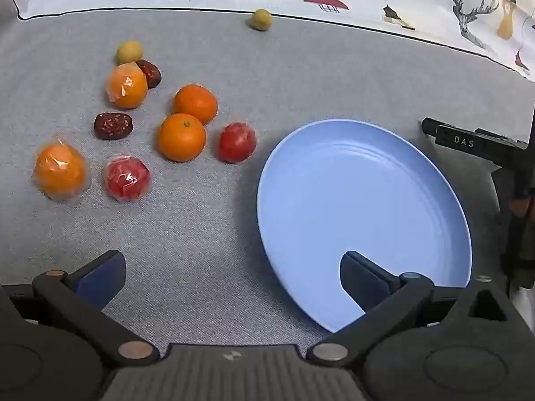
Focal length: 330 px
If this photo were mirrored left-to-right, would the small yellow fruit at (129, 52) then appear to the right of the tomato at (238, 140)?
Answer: yes
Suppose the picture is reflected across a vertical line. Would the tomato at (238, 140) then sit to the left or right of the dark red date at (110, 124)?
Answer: left
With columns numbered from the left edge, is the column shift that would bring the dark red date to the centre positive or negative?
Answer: positive
